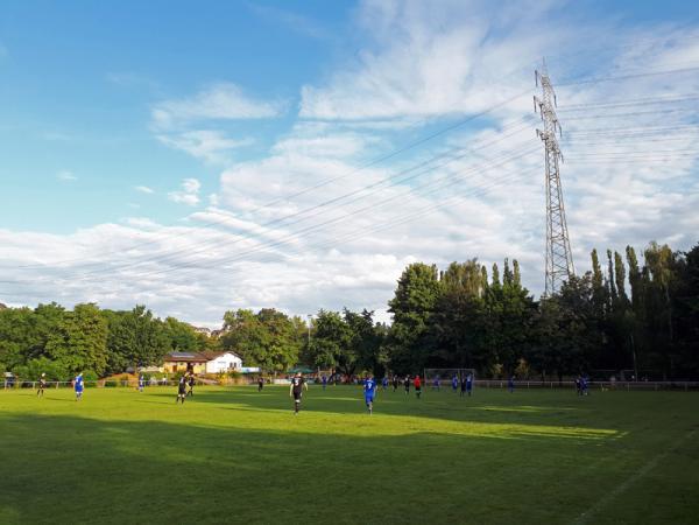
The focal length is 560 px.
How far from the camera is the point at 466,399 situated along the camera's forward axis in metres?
39.9

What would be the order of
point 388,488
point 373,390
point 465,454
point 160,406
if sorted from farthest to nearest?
point 160,406 → point 373,390 → point 465,454 → point 388,488

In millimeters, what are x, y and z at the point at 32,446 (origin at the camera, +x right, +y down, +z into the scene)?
(-8667, 5009, 15367)

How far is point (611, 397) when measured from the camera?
41.7 m

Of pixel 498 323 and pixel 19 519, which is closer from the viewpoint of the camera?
pixel 19 519

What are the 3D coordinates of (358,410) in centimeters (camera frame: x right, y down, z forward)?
(46, 776, 2966)

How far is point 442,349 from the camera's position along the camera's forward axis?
255 ft

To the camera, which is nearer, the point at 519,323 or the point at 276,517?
the point at 276,517

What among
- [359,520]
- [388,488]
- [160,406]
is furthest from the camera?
[160,406]

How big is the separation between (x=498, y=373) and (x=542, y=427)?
55145 mm

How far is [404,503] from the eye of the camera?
8.87 meters

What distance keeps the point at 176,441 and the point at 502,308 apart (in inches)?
2348

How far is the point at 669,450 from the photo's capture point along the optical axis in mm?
14164

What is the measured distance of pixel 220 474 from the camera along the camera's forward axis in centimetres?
1122

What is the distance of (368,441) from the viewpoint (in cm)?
1620

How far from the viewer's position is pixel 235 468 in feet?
39.1

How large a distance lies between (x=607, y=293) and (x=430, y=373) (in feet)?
82.3

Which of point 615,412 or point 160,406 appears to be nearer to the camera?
point 615,412

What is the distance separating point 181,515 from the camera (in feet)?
26.8

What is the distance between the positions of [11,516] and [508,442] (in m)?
12.1

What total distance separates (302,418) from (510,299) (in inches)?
2037

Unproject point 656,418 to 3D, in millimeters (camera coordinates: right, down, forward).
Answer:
(12791, 6480, 23453)

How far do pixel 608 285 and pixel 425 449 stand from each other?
66.9m
